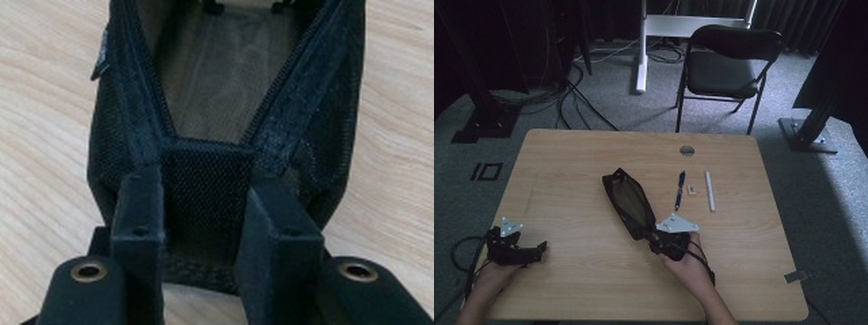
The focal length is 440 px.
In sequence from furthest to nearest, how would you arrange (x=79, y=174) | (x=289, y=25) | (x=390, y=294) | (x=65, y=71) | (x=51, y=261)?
(x=289, y=25), (x=65, y=71), (x=79, y=174), (x=51, y=261), (x=390, y=294)

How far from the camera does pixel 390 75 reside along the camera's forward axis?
0.241 metres

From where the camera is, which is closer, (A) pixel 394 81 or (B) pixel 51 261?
(B) pixel 51 261

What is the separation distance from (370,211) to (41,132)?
0.491 ft

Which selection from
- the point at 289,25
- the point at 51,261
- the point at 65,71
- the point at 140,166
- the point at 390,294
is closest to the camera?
the point at 390,294

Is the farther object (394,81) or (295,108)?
(394,81)

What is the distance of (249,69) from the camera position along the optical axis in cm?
23.8

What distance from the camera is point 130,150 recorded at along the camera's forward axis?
9.5cm

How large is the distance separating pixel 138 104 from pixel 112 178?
0.72 inches

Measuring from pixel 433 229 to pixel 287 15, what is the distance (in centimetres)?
15.1

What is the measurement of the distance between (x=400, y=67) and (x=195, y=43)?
10.9 cm

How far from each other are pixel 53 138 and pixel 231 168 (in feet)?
0.451

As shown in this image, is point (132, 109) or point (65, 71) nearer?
point (132, 109)

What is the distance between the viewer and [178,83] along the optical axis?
0.228 m

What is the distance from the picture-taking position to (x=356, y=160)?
20.0cm

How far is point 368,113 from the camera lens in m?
0.221

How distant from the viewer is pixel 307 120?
0.331 ft

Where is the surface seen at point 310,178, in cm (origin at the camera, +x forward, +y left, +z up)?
(9.9, -2.0, -0.4)

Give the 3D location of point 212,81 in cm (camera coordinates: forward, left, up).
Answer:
(23.0, 0.3, 4.1)

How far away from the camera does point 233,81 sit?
231 mm

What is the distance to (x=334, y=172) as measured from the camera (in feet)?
0.339

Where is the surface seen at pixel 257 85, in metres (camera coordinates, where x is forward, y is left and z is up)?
(0.229, -0.019, 0.039)
